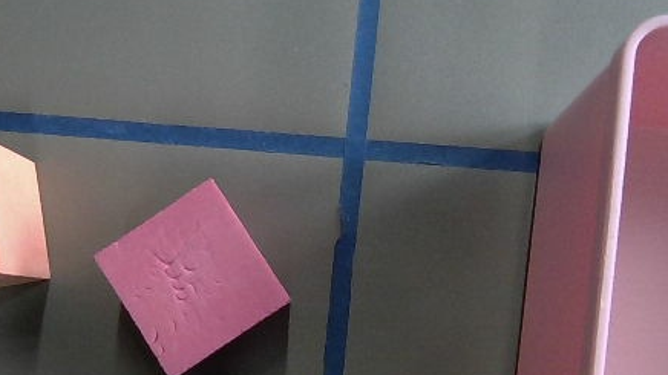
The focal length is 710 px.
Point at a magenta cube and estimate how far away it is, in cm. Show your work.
Location: (192, 280)
Edge pixels: (151, 218), (230, 338)
Size in pixels = √((230 − 151)² + (338 − 218)²) = 144 px
Actual size ≈ 6.0 cm
Depth = focal length × actual size / size in pixels = 710 × 6.0 / 144 = 29.6 cm
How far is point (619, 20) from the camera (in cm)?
33.8
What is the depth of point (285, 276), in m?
0.348
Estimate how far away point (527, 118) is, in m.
0.340
